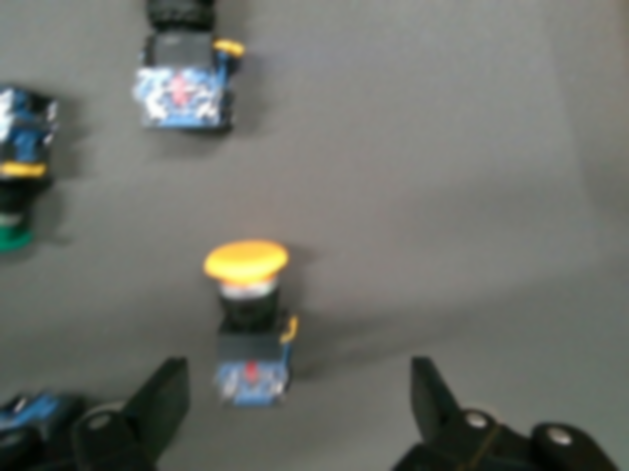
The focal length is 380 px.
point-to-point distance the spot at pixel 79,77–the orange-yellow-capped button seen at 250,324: 6 inches
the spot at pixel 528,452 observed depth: 4 inches
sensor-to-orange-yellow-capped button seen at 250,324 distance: 7 inches
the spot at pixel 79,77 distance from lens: 7 inches
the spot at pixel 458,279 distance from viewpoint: 8 inches
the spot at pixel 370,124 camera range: 7 inches
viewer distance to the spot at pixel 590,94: 7 inches
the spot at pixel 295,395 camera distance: 9 inches
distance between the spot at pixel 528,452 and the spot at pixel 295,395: 6 inches
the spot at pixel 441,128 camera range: 7 inches
